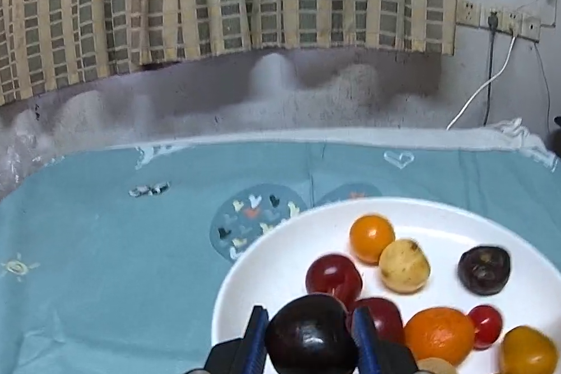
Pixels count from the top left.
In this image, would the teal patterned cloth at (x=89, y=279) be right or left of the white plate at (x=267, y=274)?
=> left
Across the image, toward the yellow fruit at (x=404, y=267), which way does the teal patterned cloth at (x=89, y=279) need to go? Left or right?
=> right
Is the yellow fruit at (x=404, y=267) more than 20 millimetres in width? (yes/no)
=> yes
